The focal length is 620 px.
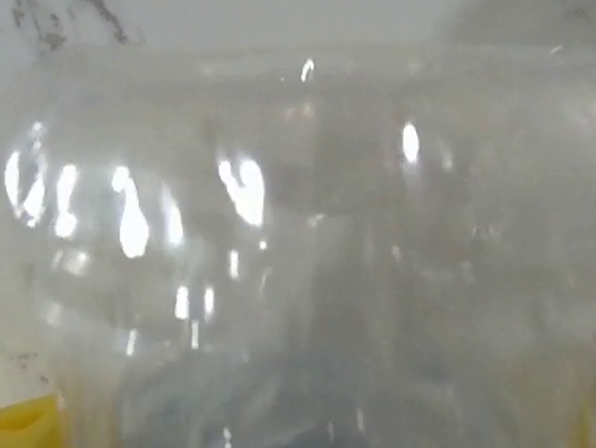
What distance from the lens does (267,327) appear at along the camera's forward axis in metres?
0.105

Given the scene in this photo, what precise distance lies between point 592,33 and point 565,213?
0.128 ft

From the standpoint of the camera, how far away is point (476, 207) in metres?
0.123

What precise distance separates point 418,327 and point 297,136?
42mm

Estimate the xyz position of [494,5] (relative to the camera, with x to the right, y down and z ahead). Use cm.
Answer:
(3.9, -4.3, 12.2)

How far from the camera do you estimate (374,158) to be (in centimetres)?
11.4

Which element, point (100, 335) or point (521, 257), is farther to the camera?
point (521, 257)

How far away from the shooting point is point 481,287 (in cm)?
12.4

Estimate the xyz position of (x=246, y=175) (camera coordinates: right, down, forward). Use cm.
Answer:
(-0.9, -0.8, 10.6)

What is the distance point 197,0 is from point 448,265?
67 mm

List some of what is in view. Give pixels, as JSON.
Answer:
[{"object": "clear plastic bottle", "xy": [330, 330]}]

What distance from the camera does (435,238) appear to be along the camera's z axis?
0.119 m

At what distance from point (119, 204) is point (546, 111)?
0.289 ft

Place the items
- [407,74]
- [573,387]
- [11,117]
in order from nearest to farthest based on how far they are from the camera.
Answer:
[11,117] → [407,74] → [573,387]

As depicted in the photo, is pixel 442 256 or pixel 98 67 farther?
pixel 442 256

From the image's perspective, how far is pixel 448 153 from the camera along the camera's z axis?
0.393 ft

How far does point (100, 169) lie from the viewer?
101 mm

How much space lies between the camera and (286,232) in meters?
0.108
